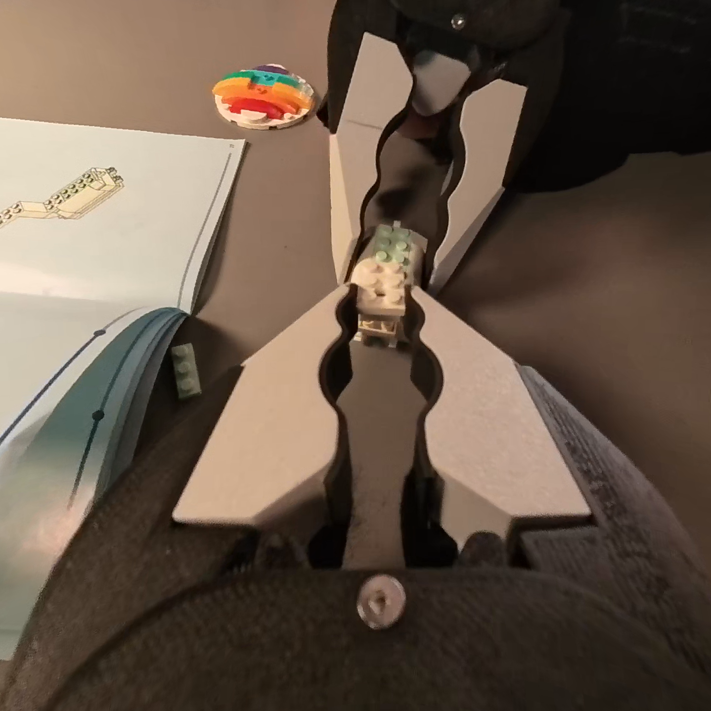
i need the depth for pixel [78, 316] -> 14.5 centimetres
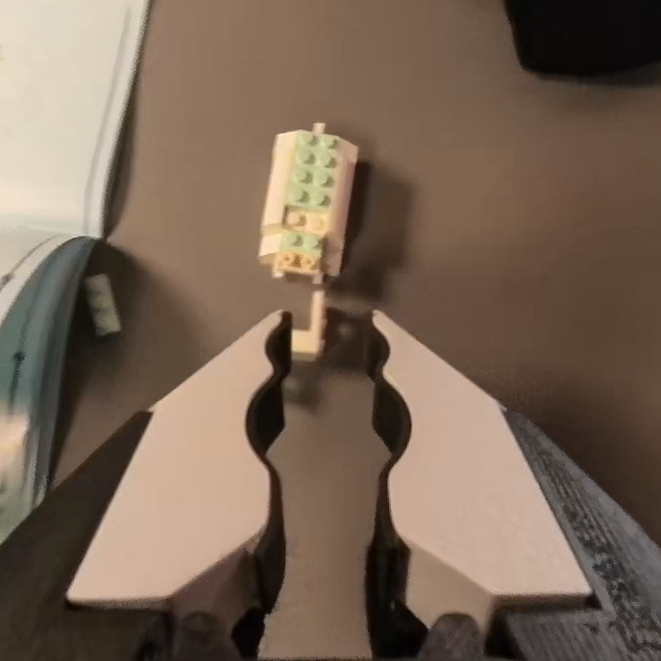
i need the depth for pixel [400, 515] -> 7.3 centimetres
